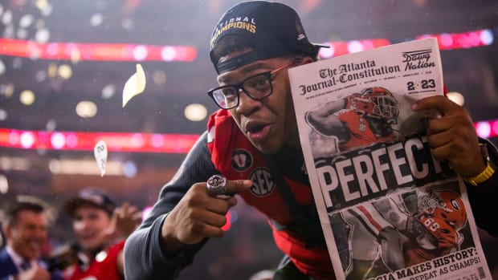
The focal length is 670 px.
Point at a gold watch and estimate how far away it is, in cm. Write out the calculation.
Pixel: (485, 172)
Edges: (476, 185), (487, 146)
Size in pixels = √((487 − 476)² + (185 − 146)²) = 41 px
Real size ≈ 6.6 cm
Distance from the camera = focal length × real size ÷ size in pixels = 670 × 6.6 ÷ 41 = 107.9 cm
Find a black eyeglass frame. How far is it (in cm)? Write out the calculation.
Pixel: (246, 92)
Edges: (214, 101), (300, 60)
Size in pixels = √((300 − 214)² + (101 − 60)²) = 95 px
Real size ≈ 16.3 cm
Distance from the camera = focal length × real size ÷ size in pixels = 670 × 16.3 ÷ 95 = 115.0 cm
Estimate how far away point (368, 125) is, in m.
1.111
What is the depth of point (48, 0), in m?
1.326
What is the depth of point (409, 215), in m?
1.095
